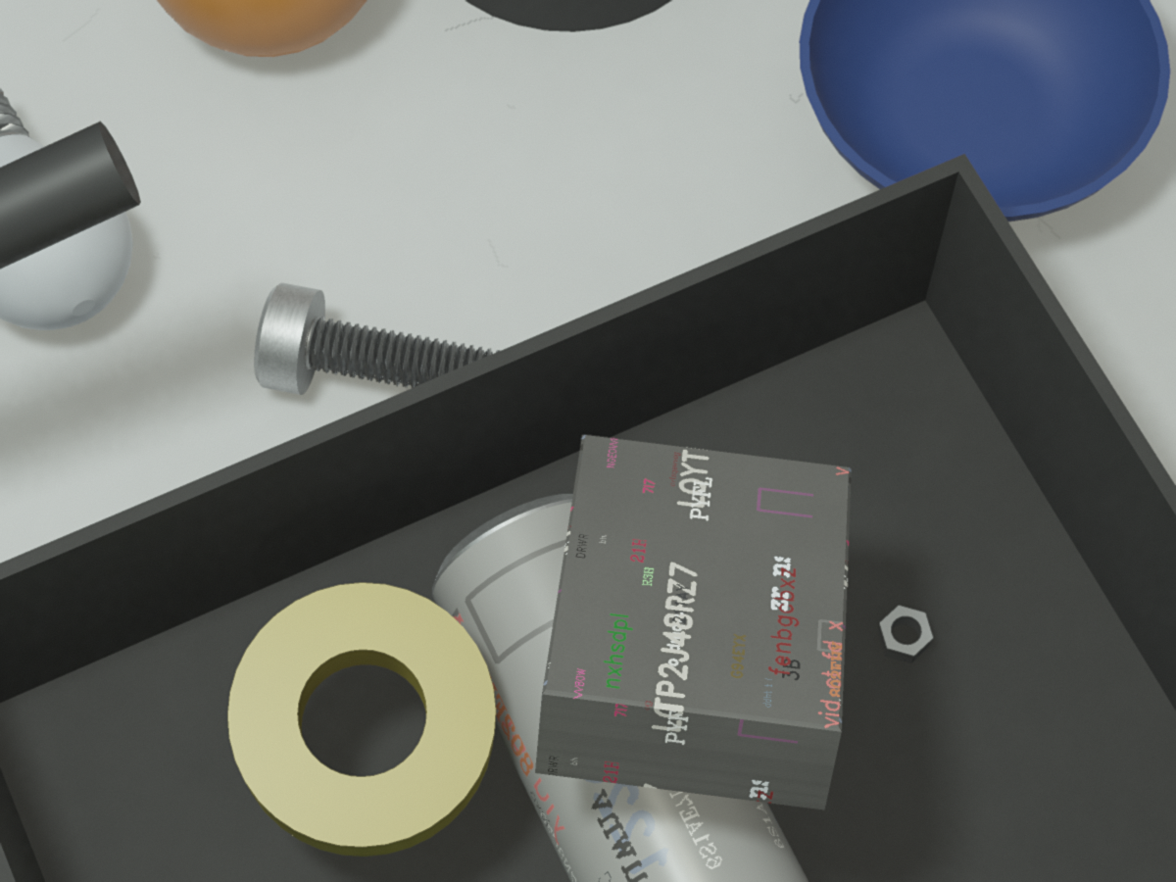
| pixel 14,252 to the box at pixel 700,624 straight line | 18.3 cm |
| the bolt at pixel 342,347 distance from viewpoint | 69.2 cm |
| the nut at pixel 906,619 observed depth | 67.3 cm |
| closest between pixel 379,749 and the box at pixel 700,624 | the box at pixel 700,624 |
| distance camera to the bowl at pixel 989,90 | 74.9 cm |
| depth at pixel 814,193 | 73.8 cm |
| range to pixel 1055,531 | 68.8 cm |
